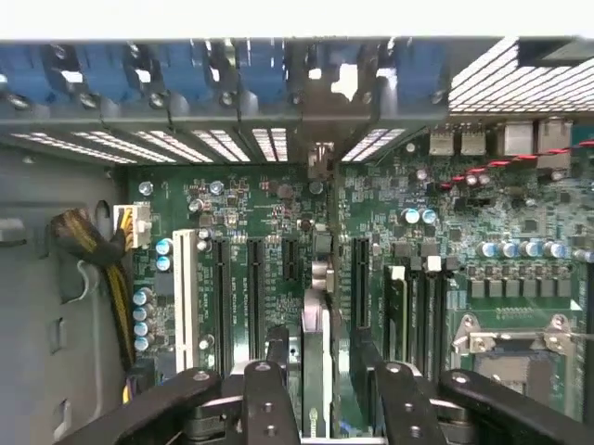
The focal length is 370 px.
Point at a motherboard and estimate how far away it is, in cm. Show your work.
Position in the image: (458, 249)
Edge pixels: (136, 304), (584, 268)
Apparent span = √((584 − 136)² + (304 − 268)²) = 449 px
True span ≈ 26.9 cm
Depth = focal length × true span ÷ apparent span = 370 × 26.9 ÷ 449 = 22.2 cm
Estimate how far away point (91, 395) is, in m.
0.187
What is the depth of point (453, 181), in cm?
19.3
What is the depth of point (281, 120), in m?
0.111
